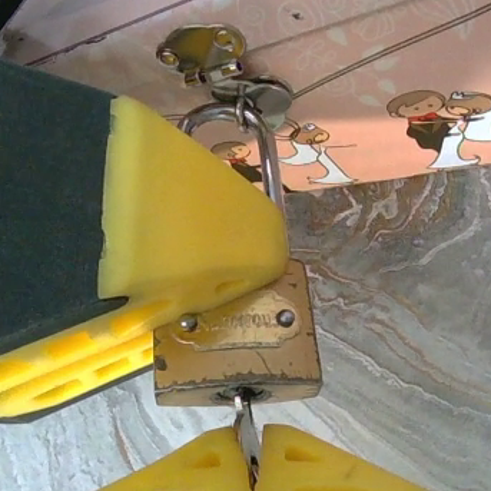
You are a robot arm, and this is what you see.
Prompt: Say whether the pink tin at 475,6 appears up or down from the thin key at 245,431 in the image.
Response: up

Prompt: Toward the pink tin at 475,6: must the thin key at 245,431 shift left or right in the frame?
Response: right

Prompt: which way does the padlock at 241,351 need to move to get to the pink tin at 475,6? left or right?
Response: right

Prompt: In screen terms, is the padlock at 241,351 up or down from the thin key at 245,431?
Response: up

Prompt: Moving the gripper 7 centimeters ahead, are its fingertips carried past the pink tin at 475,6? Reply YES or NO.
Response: YES

